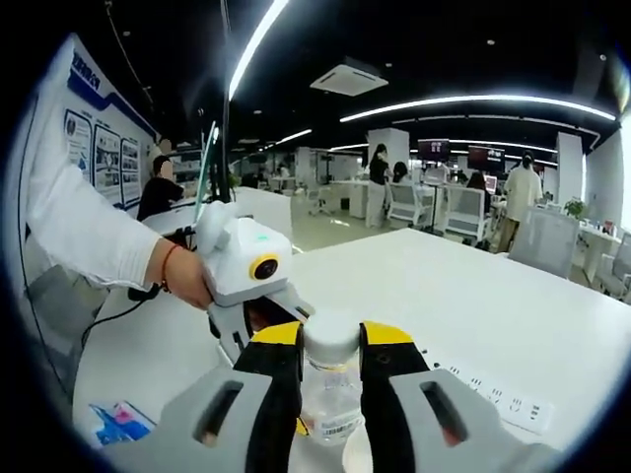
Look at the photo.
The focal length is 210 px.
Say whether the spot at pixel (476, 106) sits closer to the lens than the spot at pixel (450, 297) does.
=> No.
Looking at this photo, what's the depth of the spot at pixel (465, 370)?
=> 0.20 m.
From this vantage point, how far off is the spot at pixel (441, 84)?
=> 2.49 m.
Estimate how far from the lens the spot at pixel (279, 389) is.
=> 0.05 m.
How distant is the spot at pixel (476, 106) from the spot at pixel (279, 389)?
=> 5.25 m.
